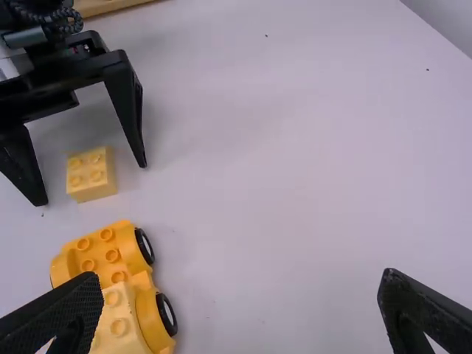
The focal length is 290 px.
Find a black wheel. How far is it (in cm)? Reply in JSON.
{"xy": [166, 311], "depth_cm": 17.4}
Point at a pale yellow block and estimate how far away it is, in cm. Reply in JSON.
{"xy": [119, 335], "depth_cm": 15.3}
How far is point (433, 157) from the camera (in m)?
0.247
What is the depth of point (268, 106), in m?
0.279
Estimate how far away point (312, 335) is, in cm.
18.4
